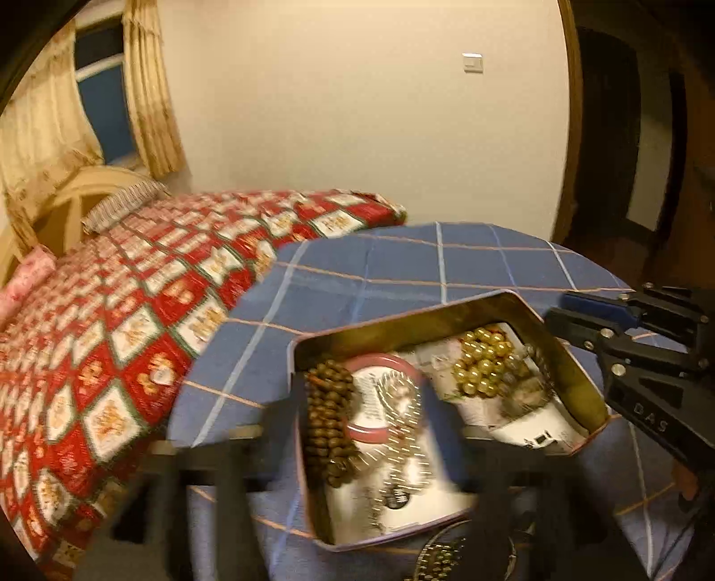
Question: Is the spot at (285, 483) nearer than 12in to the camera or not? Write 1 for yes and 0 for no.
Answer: 1

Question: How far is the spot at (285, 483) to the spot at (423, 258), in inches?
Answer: 12.0in.

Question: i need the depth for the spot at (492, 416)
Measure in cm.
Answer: 18.3cm.

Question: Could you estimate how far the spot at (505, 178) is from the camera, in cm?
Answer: 107.4cm.

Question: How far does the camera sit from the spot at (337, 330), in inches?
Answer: 8.3in.

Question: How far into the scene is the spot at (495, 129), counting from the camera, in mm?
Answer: 943mm.

